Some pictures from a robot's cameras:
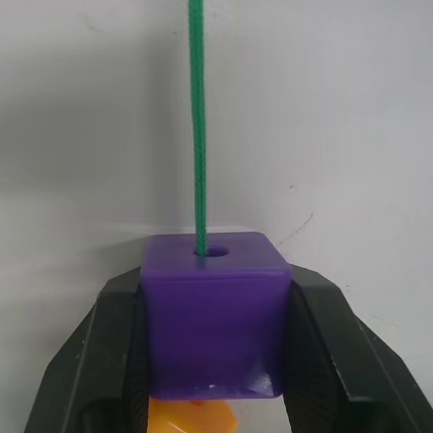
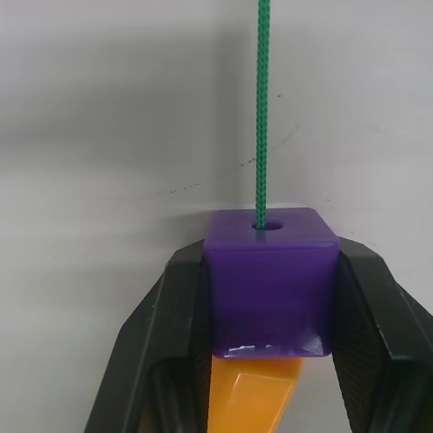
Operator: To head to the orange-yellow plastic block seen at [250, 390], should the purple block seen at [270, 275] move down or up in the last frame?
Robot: down
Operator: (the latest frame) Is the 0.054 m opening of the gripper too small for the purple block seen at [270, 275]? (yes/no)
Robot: No
